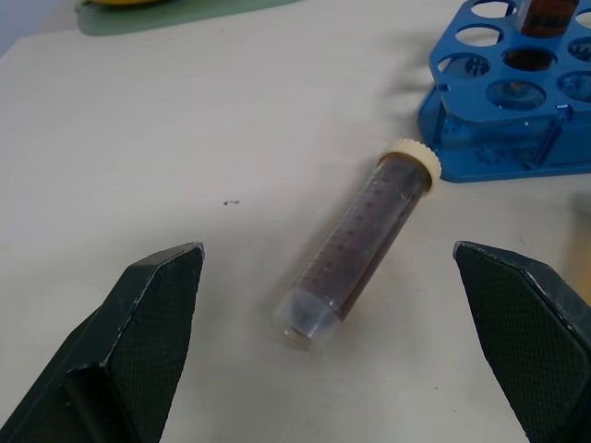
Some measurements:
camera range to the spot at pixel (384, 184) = 18 centimeters.
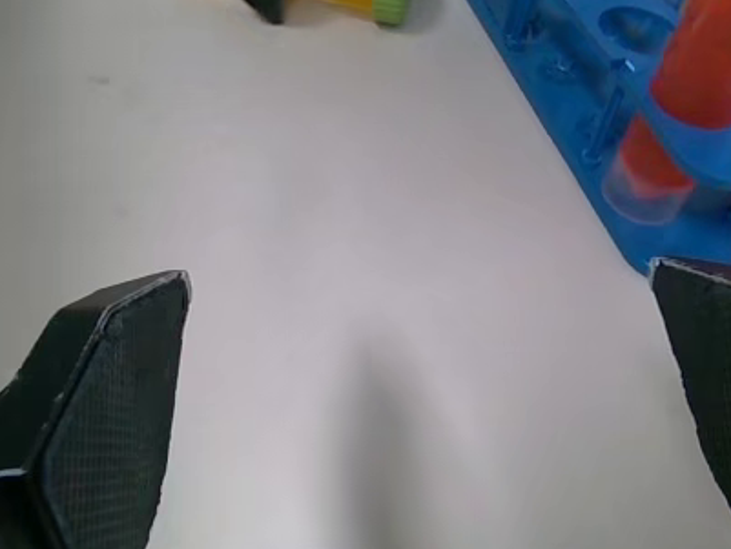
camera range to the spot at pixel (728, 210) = 24 centimeters.
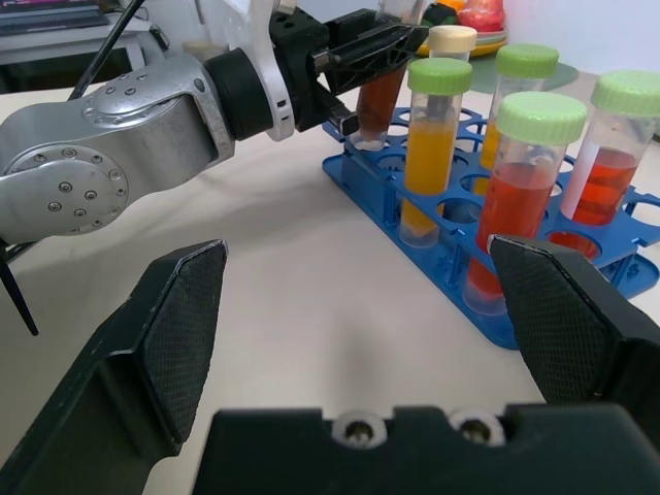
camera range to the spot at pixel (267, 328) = 23 centimeters.
